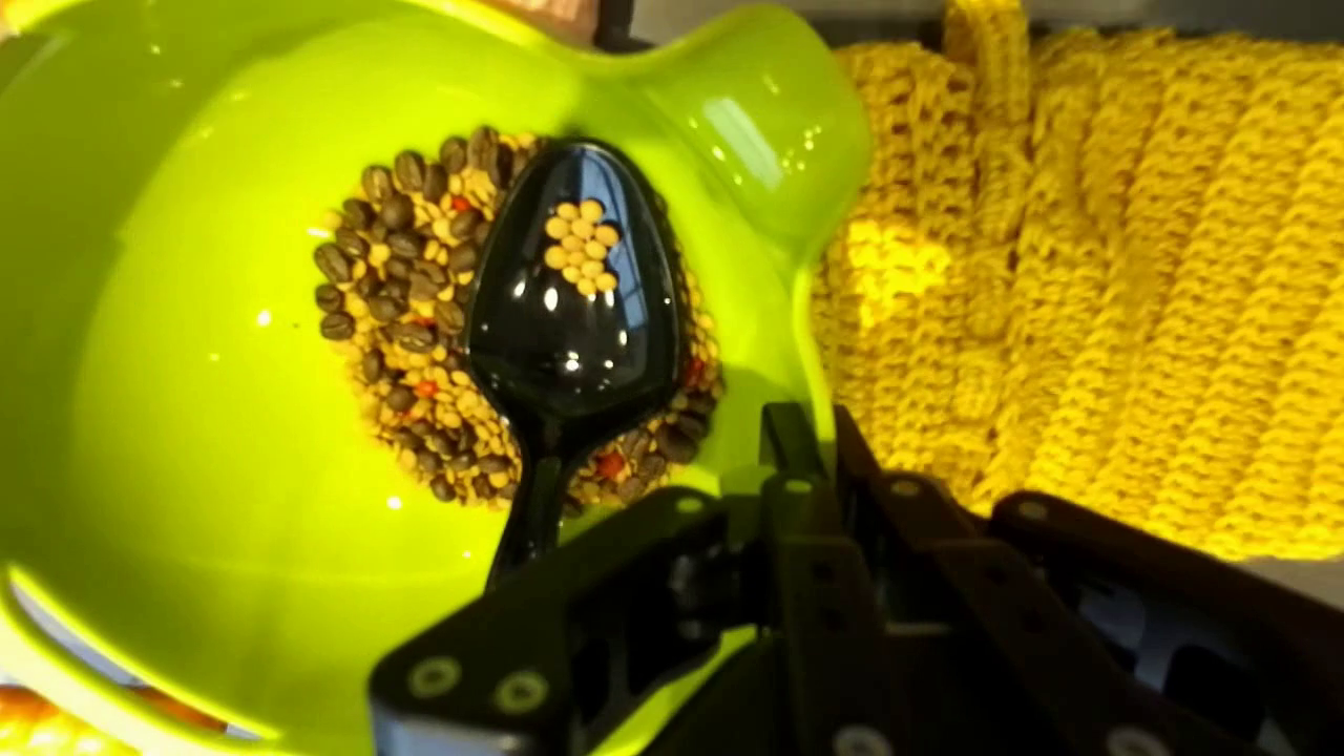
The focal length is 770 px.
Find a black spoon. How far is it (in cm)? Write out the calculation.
Location: (575, 355)
Edges: (468, 369), (682, 351)
Size in the image = √((682 - 468)² + (369 - 351)²) = 215 px
Real size ≈ 5.7 cm
Depth = focal length × real size / size in the image = 770 × 5.7 / 215 = 20.4 cm
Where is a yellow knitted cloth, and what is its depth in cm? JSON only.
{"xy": [1079, 302], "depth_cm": 23.0}
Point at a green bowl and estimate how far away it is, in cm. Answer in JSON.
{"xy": [226, 542], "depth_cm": 21.4}
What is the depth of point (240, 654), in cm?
20.6
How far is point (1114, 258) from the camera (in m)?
0.23
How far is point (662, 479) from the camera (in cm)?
22.6
